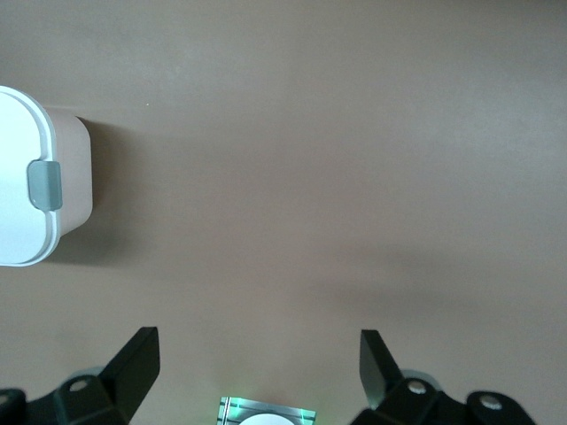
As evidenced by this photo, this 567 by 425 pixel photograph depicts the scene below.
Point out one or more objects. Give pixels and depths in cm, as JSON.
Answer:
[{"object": "box", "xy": [44, 189], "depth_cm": 43.6}]

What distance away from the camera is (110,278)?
0.633m

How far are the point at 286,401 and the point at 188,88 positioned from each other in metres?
0.618

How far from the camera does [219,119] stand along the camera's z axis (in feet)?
1.872

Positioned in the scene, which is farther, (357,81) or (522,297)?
(522,297)

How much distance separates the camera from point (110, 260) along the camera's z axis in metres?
0.625

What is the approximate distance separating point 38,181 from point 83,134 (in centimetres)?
14.7

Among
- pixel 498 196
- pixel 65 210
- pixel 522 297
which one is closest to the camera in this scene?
pixel 65 210

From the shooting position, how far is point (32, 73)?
55.7 centimetres

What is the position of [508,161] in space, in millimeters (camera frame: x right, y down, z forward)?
(381, -89, 580)

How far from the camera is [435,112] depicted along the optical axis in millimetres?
564

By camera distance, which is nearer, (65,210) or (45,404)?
(45,404)

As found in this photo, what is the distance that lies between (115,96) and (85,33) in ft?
0.341

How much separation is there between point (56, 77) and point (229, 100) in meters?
0.286

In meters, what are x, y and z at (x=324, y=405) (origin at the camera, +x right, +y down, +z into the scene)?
(0.078, 0.387, 0.685)

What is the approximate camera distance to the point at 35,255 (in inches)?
18.16

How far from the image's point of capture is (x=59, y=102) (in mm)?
566

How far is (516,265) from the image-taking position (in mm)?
619
